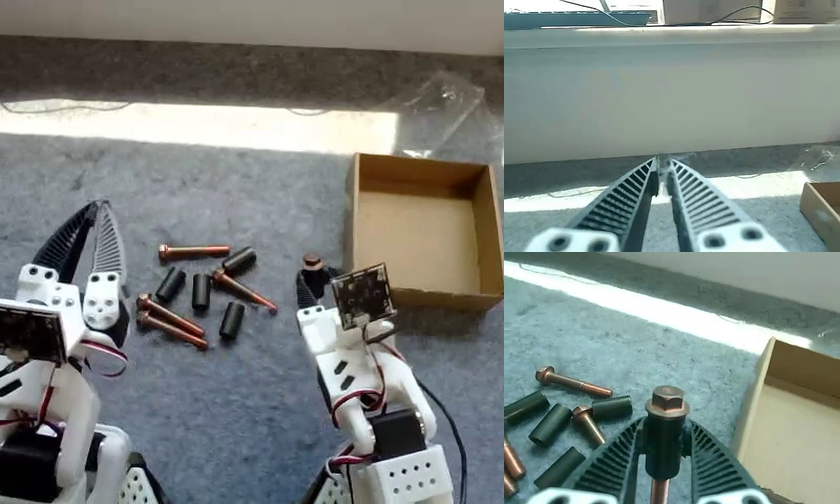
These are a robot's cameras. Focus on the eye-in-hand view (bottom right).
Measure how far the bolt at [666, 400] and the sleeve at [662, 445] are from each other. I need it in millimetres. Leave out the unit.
23
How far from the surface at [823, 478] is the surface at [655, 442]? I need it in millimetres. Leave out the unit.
169
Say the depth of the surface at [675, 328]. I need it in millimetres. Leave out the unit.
322
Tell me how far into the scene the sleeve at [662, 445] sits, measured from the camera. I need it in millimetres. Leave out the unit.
112
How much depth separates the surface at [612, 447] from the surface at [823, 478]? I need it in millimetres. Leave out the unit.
104
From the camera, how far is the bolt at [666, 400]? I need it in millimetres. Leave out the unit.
105
